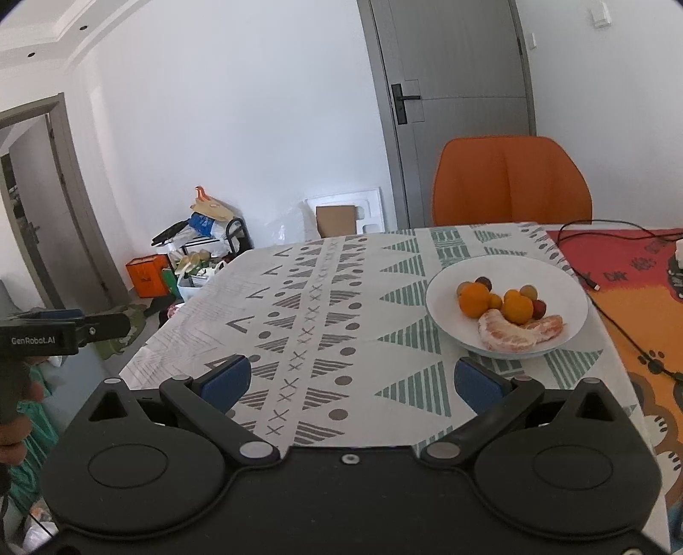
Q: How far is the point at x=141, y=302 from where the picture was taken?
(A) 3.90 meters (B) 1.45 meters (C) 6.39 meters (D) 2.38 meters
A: D
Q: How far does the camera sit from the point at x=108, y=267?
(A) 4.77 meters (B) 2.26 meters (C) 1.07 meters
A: B
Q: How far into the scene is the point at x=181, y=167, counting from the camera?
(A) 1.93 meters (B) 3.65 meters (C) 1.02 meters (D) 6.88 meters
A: A
